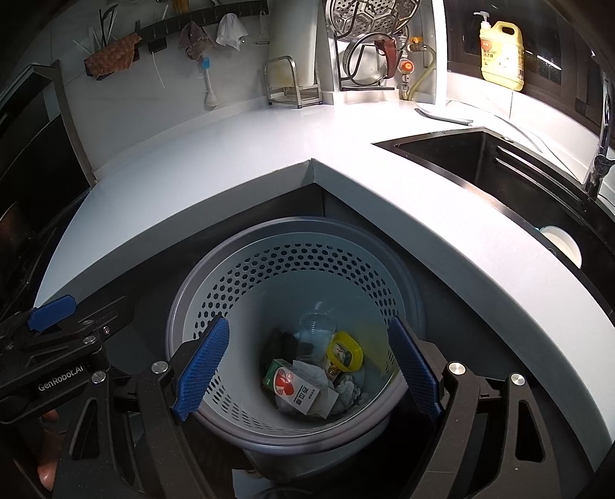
the spot at 368,382 range from camera: 342 mm
farther from camera (the spot at 325,274 vs the spot at 190,294): The spot at 325,274
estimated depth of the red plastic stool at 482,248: Red plastic stool not found
nearest pick (the spot at 276,73, the grey perforated waste bin at 300,265): The grey perforated waste bin at 300,265
